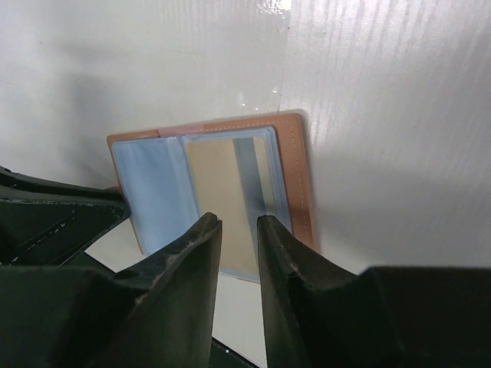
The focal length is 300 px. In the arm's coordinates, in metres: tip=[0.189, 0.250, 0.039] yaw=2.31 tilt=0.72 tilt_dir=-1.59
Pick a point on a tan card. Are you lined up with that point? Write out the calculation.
Tan card: at (219, 192)
Going straight down, the gripper lands at: (262, 200)
Gap right in the picture ~ -0.030 m
Gap up in the picture ~ -0.002 m
Picture right, in the arm's axes = (cos(yaw), sin(yaw)) = (cos(2.31), sin(2.31)) = (-0.674, 0.739)
Picture up, in the arm's axes = (-sin(yaw), cos(yaw)) = (-0.739, -0.674)
Move = gap right * picture right + gap up * picture up = -0.030 * (-0.674, 0.739) + (-0.002) * (-0.739, -0.674) = (0.022, -0.021) m
Goal = tip + move = (0.189, 0.250) + (0.022, -0.021) = (0.211, 0.229) m
Length of the move = sqrt(0.022**2 + (-0.021)**2) = 0.030 m
Lined up (within 0.02 m)? 0.030 >= 0.02, so no
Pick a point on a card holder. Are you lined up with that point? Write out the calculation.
Card holder: at (295, 176)
Going straight down, the gripper lands at: (262, 200)
Gap right in the picture ~ 0.018 m
Gap up in the picture ~ 0.018 m
Picture right, in the arm's axes = (cos(yaw), sin(yaw)) = (cos(2.31), sin(2.31)) = (-0.674, 0.739)
Picture up, in the arm's axes = (-sin(yaw), cos(yaw)) = (-0.739, -0.674)
Move = gap right * picture right + gap up * picture up = 0.018 * (-0.674, 0.739) + 0.018 * (-0.739, -0.674) = (-0.025, 0.001) m
Goal = tip + move = (0.189, 0.250) + (-0.025, 0.001) = (0.164, 0.251) m
Length of the move = sqrt((-0.025)**2 + 0.001**2) = 0.025 m
Lined up (within 0.02 m)? 0.025 >= 0.02, so no
